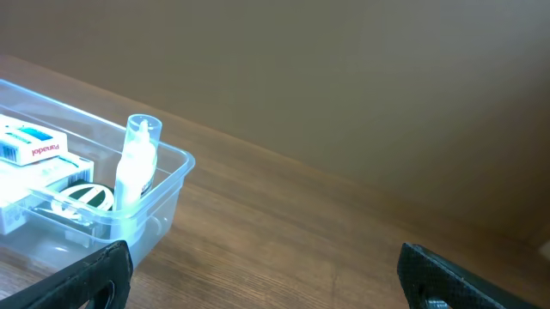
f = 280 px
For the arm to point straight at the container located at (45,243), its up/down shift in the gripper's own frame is 0.12 m down.
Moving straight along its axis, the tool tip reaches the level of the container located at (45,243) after 0.14 m.
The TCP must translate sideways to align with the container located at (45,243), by 0.23 m to the left.
